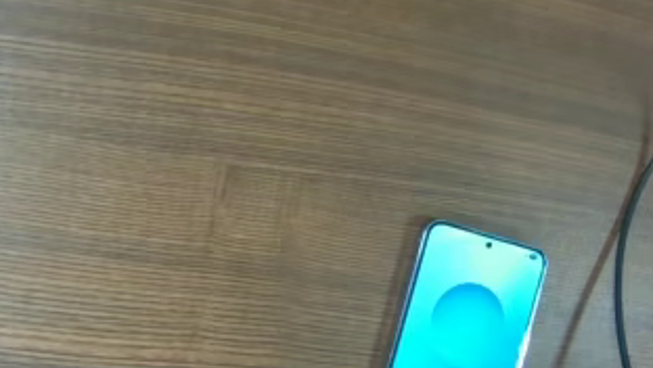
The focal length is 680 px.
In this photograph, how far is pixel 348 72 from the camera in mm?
335

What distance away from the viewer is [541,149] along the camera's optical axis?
36.7 cm

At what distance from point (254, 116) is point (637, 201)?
0.218m

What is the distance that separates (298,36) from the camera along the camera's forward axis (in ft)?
1.074

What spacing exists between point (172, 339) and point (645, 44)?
0.298 metres

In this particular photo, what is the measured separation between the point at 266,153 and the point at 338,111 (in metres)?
0.041

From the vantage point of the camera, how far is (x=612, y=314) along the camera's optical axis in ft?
1.251

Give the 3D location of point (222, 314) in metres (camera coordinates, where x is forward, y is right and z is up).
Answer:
(0.316, -0.049, -0.062)

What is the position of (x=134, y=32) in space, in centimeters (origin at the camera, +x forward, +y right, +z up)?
(30.4, -8.7, 6.9)

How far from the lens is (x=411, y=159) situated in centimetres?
34.5

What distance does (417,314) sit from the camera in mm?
337

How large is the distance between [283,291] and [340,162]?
6.9 centimetres

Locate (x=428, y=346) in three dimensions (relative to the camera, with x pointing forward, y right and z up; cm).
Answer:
(33.9, 5.0, -8.1)

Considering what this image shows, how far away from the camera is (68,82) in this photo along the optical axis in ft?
0.970

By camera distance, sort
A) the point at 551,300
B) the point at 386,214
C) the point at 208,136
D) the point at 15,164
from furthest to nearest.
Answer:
the point at 551,300, the point at 386,214, the point at 208,136, the point at 15,164

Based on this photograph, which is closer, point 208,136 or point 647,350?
point 208,136

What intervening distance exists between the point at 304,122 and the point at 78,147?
0.105 metres

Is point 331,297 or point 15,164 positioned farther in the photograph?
point 331,297

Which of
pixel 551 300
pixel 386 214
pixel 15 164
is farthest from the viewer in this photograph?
pixel 551 300

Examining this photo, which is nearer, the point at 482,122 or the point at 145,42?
the point at 145,42

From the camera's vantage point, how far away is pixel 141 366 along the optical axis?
305mm

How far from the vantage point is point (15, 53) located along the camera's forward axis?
0.289 m

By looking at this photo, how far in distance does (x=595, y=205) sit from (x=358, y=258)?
13.8 cm
